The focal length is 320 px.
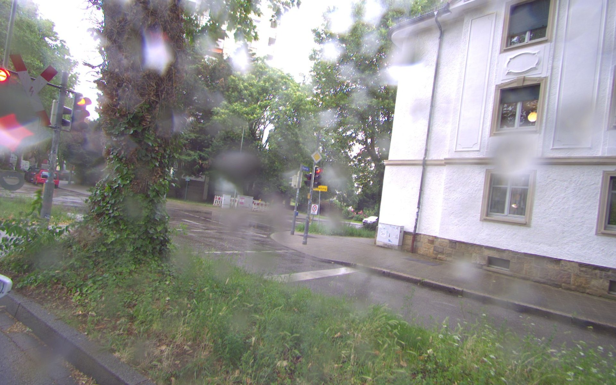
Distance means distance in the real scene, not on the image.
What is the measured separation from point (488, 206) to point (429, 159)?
9.87 ft

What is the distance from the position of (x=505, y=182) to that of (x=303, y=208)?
153ft

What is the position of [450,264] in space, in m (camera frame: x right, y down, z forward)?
(5.24, 2.27, 11.73)

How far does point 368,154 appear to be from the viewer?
2472 cm

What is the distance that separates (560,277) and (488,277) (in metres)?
2.08

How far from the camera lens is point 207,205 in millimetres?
31592

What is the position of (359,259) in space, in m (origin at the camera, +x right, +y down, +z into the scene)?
(1.68, 1.88, 10.59)

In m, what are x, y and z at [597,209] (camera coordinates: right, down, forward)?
(8.40, 0.22, 9.23)

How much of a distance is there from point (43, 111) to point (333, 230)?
1372 cm

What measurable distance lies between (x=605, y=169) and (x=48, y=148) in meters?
14.3

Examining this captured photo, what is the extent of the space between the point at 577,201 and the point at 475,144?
360 centimetres

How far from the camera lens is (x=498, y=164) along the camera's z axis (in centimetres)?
1120

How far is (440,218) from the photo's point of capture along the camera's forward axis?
1277 cm

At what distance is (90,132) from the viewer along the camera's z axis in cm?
712

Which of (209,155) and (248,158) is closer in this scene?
(209,155)

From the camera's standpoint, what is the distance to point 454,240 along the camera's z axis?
12.0m

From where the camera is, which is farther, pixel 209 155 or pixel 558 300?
pixel 209 155

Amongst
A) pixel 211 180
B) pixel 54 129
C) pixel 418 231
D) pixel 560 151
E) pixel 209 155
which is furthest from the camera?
pixel 211 180

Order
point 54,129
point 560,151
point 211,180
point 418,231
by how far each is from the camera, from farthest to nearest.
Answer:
point 211,180 → point 418,231 → point 560,151 → point 54,129

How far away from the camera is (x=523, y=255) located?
33.9ft

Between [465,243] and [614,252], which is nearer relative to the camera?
[614,252]

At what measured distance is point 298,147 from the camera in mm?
35294

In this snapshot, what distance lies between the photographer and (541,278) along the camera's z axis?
991cm
